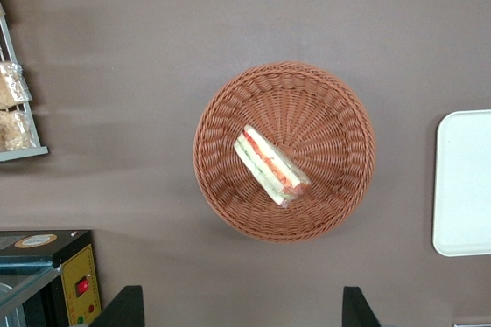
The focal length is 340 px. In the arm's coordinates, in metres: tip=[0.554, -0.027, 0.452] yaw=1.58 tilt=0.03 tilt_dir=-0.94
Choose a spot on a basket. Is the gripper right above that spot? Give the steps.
Basket: at (340, 109)
Going straight down, the gripper lands at: (267, 175)
Offset right in the picture ≈ 0.117 m
Offset up in the picture ≈ 0.097 m
Picture right, in the arm's axes = (cos(yaw), sin(yaw)) = (cos(1.58), sin(1.58)) = (-0.009, 1.000)
Picture up, in the arm's axes = (-sin(yaw), cos(yaw)) = (-1.000, -0.009)
Move = offset right × picture right + offset up × picture up = 0.117 × (-0.009, 1.000) + 0.097 × (-1.000, -0.009) = (-0.098, 0.116) m
Goal = tip + move = (0.554, -0.027) + (-0.098, 0.116) = (0.456, 0.089) m
Distance to move = √((-0.098)² + 0.116²) = 0.152 m
Lined up (within 0.02 m)? 0.152 ≥ 0.02, so no
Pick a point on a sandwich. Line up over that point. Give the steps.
Sandwich: at (271, 164)
Going straight down, the gripper lands at: (267, 175)
Offset right in the picture ≈ 0.006 m
Offset up in the picture ≈ 0.015 m
Picture right, in the arm's axes = (cos(yaw), sin(yaw)) = (cos(1.58), sin(1.58)) = (-0.009, 1.000)
Picture up, in the arm's axes = (-sin(yaw), cos(yaw)) = (-1.000, -0.009)
Move = offset right × picture right + offset up × picture up = 0.006 × (-0.009, 1.000) + 0.015 × (-1.000, -0.009) = (-0.015, 0.006) m
Goal = tip + move = (0.554, -0.027) + (-0.015, 0.006) = (0.539, -0.021) m
Distance to move = √((-0.015)² + 0.006²) = 0.016 m
Lined up already (within 0.02 m)? 0.016 < 0.02, so yes
